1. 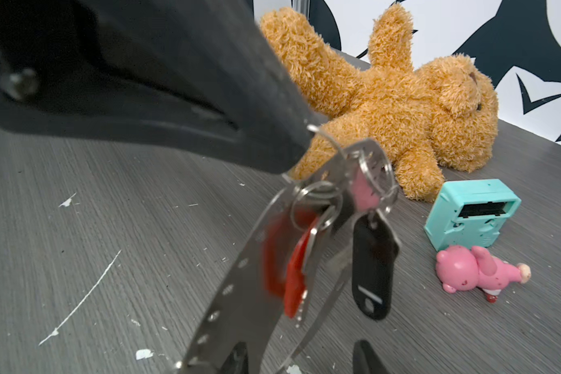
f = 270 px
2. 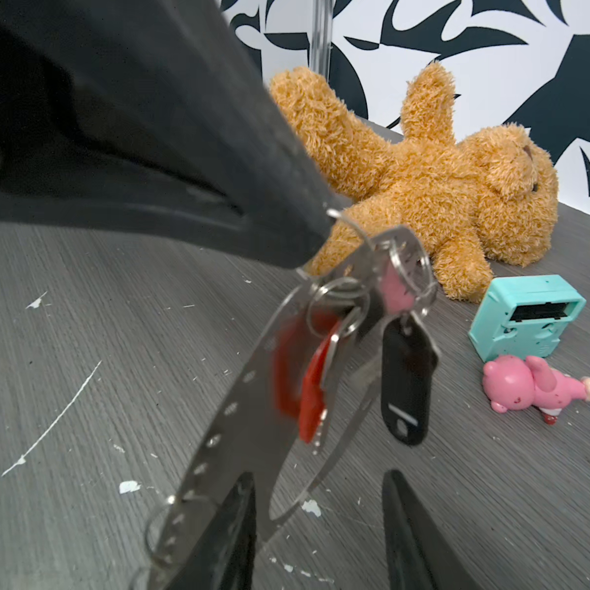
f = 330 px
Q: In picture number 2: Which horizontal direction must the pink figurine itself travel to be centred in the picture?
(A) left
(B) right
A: A
